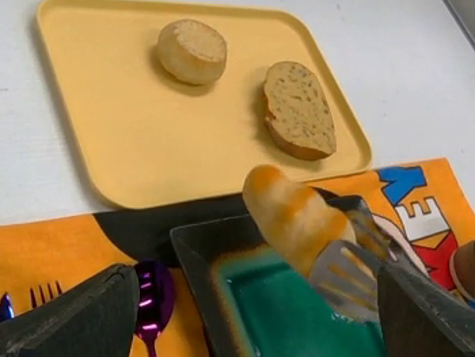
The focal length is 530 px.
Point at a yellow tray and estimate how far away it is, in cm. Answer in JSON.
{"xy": [163, 140], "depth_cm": 45.7}
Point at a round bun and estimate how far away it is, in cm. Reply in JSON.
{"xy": [190, 48], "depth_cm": 47.4}
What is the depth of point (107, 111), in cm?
44.3
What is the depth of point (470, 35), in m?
0.854
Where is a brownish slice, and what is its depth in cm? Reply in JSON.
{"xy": [299, 120], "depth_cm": 52.0}
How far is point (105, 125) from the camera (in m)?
0.435
